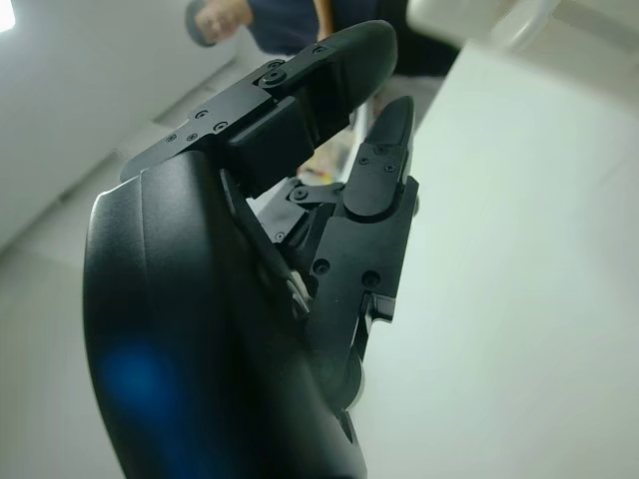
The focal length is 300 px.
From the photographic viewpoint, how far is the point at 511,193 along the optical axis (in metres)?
0.28

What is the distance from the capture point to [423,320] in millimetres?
387

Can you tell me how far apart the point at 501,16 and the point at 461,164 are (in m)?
0.27

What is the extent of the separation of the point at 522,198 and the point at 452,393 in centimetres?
20.4

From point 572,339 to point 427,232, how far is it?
0.790 ft

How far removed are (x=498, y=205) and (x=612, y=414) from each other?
0.603 feet

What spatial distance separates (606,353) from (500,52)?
182 mm

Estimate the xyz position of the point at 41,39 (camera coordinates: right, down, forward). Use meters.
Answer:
(-1.717, -1.220, 1.815)

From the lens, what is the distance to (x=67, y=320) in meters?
1.88

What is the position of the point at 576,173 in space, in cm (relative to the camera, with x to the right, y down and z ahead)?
(19.3, -4.3, 21.4)

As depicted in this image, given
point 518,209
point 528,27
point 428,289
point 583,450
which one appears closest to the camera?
point 528,27

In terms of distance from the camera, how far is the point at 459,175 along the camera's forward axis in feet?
1.23

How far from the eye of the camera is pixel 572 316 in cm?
19.7

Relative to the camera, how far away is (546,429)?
0.20 metres

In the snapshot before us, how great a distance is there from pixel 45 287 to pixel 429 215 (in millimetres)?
2551

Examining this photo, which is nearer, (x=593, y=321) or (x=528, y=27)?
(x=528, y=27)

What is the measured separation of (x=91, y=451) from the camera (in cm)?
155.5

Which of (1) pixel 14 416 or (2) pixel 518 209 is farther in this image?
(1) pixel 14 416

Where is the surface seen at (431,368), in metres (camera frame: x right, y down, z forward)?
(0.141, 0.162, 0.349)

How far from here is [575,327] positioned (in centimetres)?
19.3

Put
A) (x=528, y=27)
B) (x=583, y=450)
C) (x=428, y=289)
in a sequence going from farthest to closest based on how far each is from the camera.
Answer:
1. (x=428, y=289)
2. (x=583, y=450)
3. (x=528, y=27)

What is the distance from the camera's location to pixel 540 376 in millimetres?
211

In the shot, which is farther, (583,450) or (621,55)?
(583,450)
